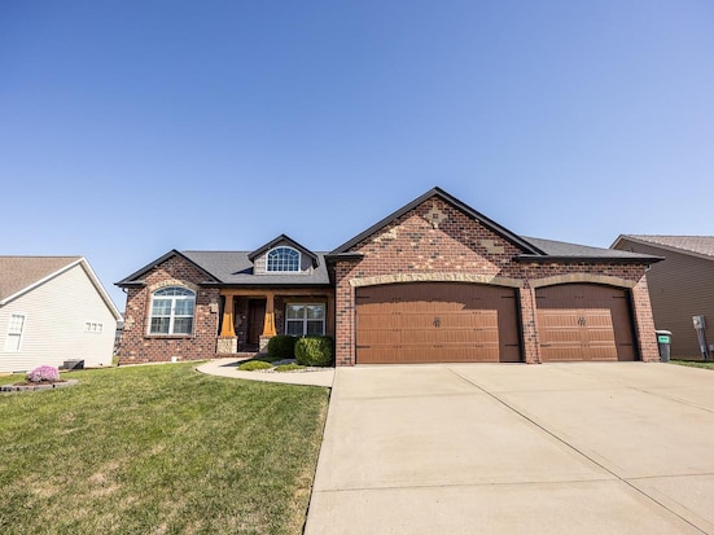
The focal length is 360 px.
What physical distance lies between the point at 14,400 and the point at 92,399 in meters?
1.70

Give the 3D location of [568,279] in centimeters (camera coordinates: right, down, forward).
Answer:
(749, 42, 1247)

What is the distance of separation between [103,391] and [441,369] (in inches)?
343

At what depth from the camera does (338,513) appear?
315 centimetres

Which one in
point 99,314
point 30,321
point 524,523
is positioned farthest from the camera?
point 99,314

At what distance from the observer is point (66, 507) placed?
345cm

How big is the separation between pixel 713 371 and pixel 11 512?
49.9 feet

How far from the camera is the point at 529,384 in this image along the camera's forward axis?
8.24m

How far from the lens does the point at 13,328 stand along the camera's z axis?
17.6 meters

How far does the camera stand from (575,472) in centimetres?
379

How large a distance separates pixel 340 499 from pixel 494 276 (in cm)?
1042

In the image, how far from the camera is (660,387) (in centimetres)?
773

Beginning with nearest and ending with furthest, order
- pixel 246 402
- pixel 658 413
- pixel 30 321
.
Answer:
pixel 658 413, pixel 246 402, pixel 30 321

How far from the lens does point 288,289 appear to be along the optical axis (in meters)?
18.2

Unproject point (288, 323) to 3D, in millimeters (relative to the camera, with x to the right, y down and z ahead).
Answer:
(-3594, 2947, 18820)

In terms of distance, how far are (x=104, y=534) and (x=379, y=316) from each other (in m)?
9.54

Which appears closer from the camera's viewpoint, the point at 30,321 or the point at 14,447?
the point at 14,447

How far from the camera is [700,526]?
9.24ft

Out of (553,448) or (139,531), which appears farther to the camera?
(553,448)

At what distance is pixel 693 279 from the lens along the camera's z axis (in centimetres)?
1808

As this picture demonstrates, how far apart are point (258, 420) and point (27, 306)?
63.6 feet

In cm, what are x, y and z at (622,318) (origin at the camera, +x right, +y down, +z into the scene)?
(955, 182, 1262)
